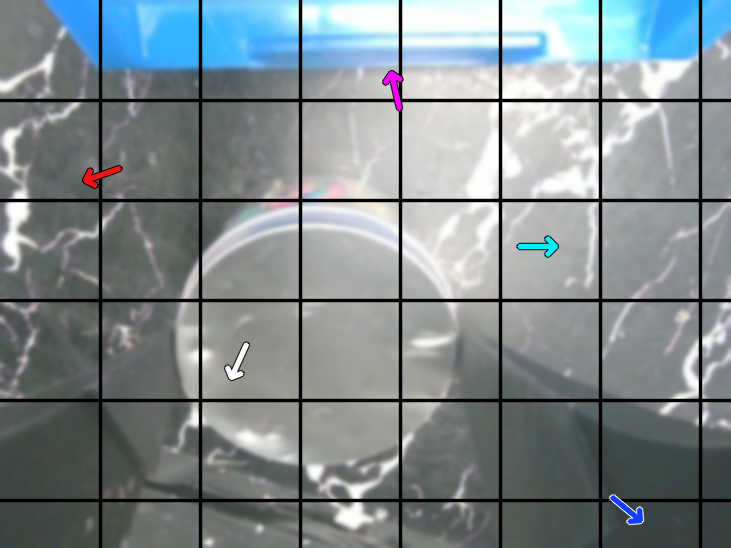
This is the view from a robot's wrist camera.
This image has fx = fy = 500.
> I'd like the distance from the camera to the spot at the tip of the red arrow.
about 18.1 cm
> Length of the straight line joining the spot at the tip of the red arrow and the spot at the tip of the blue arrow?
about 19.5 cm
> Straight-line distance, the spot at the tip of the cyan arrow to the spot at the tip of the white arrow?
about 14.1 cm
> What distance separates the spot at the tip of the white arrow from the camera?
about 14.3 cm
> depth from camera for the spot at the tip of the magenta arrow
about 17.8 cm
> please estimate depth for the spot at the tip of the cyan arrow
about 21.0 cm
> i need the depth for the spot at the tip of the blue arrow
about 6.7 cm
